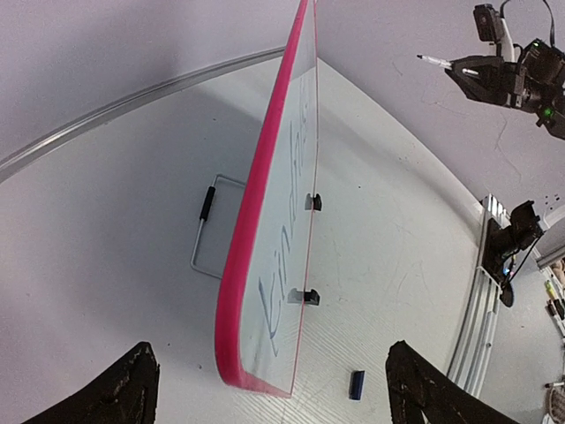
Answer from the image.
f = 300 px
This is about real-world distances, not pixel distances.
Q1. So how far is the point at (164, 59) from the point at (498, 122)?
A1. 81.1 centimetres

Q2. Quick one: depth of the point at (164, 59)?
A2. That's 51.1 centimetres.

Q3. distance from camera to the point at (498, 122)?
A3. Around 61.8 centimetres.

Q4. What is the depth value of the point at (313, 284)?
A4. The depth is 41.0 centimetres.

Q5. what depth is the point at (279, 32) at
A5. That's 74.7 centimetres.

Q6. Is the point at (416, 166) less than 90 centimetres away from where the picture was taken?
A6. yes

